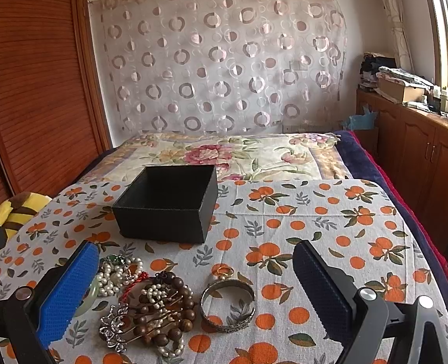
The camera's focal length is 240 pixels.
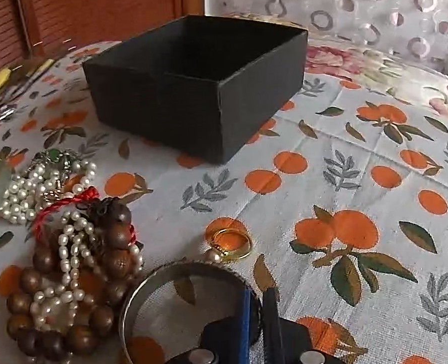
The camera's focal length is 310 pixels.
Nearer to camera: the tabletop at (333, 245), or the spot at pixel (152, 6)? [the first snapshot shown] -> The tabletop at (333, 245), I think.
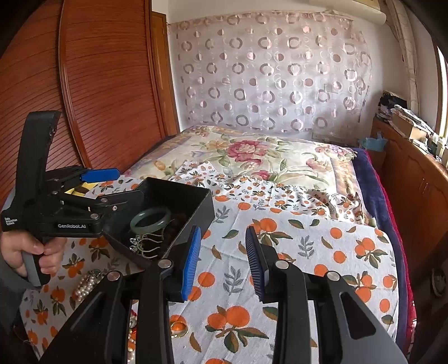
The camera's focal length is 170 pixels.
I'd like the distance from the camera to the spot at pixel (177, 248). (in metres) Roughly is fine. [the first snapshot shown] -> About 0.31m.
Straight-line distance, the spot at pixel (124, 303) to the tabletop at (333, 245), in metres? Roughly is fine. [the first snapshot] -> I'd say 0.26m.
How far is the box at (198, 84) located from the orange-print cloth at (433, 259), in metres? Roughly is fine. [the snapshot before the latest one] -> 0.15m
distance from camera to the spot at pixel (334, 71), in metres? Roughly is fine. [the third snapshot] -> That's 1.19m.
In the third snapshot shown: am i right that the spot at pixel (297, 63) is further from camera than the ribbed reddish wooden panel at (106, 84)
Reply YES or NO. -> YES
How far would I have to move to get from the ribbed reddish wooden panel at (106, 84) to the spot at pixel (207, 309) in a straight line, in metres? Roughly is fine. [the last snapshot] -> Straight line: 1.13m.
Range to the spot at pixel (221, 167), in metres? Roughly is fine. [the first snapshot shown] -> That's 1.13m.
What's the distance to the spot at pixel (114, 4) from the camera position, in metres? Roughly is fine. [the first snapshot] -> That's 1.66m.
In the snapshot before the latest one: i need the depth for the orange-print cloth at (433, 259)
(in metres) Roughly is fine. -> Around 0.13m.
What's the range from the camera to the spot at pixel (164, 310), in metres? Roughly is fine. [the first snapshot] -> Around 0.21m.
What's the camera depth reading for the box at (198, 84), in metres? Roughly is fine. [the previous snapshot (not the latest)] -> Depth: 0.16m.
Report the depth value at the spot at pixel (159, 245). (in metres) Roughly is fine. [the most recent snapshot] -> Somewhere near 0.22m.
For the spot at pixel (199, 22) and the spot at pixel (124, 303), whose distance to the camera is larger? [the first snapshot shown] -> I think the spot at pixel (199, 22).
